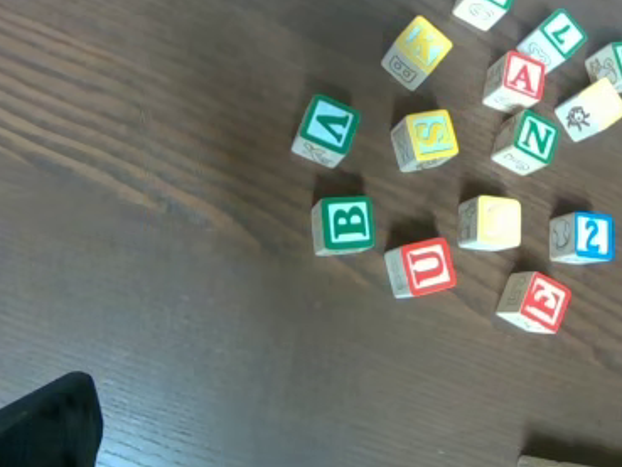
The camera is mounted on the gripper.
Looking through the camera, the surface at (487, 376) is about 351 millimetres away.
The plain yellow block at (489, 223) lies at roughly 333 millimetres from the camera.
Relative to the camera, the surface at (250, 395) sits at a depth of 323 millimetres.
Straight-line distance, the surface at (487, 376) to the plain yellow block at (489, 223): 101 millimetres.
